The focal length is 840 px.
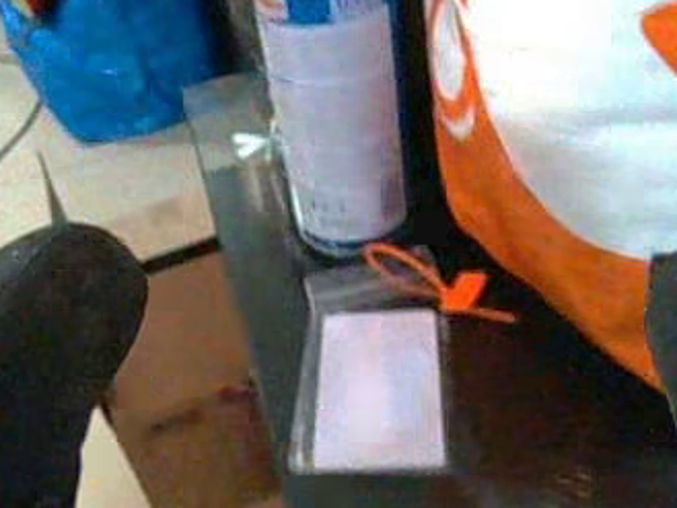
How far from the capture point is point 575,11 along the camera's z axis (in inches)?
9.49

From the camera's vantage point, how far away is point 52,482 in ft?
0.252

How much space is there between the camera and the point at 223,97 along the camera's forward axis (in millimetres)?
574

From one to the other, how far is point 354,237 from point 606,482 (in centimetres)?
16.4

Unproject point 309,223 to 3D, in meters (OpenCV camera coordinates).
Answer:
(-0.015, -0.015, 0.420)

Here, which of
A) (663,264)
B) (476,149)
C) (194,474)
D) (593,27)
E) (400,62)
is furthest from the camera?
(194,474)

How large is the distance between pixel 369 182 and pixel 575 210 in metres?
0.129

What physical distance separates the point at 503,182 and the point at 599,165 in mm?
48

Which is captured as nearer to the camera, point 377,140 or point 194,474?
point 377,140

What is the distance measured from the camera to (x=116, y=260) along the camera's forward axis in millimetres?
97

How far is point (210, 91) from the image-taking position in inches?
23.00

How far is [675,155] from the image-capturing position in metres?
0.254

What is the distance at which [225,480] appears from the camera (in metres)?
0.907

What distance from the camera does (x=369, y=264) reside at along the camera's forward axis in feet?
1.346

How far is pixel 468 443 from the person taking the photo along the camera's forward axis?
33.4cm

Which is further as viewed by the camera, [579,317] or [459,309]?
[459,309]

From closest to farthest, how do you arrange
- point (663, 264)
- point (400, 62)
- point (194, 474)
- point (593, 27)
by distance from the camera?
1. point (663, 264)
2. point (593, 27)
3. point (400, 62)
4. point (194, 474)

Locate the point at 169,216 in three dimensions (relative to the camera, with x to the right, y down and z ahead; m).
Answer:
(-0.184, -0.040, 0.903)

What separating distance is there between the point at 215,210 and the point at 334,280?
4.14 inches

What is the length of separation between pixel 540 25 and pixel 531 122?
3.4 cm

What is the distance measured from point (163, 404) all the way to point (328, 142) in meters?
0.529

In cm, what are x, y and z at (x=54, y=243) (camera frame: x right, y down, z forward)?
(-2.9, -0.1, 8.6)

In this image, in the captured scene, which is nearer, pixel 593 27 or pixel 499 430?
pixel 593 27
